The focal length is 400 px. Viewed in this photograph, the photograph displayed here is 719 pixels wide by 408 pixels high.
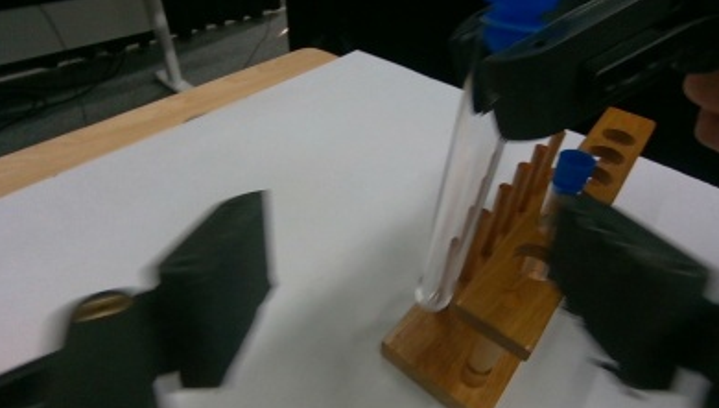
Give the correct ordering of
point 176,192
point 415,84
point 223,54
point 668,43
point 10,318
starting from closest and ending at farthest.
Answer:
point 668,43 < point 10,318 < point 176,192 < point 415,84 < point 223,54

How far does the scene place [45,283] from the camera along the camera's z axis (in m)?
0.27

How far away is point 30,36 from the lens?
135.1cm

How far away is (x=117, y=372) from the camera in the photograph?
52mm

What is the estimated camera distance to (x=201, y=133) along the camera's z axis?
40.7cm

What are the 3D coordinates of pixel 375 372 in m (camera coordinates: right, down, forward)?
(0.009, 0.098, 0.232)

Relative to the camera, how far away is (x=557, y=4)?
0.303 feet

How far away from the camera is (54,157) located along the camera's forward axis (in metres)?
0.40

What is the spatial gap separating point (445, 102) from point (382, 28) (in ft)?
2.71

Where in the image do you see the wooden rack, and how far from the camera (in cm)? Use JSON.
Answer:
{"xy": [496, 305], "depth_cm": 16.8}

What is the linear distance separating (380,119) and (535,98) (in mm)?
364

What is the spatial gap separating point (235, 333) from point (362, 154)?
0.33 meters

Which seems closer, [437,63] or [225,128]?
[225,128]

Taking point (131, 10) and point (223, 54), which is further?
point (223, 54)

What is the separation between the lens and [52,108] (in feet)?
5.25

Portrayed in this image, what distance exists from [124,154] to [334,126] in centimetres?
20.1

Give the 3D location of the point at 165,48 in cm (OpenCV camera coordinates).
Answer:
(-77.8, -62.1, 162.1)

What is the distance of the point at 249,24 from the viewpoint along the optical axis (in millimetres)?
2379

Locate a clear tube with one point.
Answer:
(461, 204)
